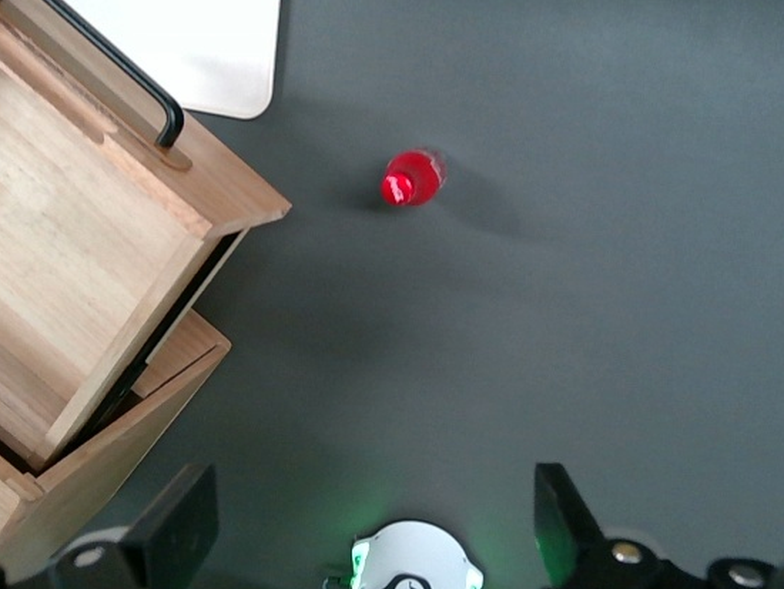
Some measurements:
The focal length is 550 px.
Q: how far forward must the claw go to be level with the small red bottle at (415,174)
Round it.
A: 14 inches
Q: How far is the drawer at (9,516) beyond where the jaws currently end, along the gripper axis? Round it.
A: 10 inches
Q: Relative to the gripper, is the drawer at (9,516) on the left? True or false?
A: true
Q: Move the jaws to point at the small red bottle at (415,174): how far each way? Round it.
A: right by 1 inch / up by 4 inches
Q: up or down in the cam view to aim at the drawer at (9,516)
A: down
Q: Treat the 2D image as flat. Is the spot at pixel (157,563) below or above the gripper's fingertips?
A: below
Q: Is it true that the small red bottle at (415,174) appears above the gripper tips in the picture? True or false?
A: true
